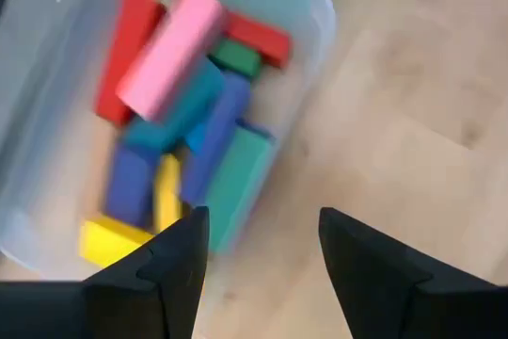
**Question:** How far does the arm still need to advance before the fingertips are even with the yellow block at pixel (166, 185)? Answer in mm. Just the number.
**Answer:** 66

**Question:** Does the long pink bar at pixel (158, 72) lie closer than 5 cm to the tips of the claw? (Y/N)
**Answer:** N

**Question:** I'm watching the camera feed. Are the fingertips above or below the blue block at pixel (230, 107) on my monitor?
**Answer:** below

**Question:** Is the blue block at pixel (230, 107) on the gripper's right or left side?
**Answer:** left

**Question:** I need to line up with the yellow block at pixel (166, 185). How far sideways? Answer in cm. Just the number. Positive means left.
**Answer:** +5.1

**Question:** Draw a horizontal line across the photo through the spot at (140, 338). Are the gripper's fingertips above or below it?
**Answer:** above

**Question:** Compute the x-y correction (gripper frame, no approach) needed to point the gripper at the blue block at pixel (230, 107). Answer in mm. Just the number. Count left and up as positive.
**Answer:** +15, +32

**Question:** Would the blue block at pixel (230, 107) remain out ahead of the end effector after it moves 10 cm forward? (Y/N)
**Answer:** N

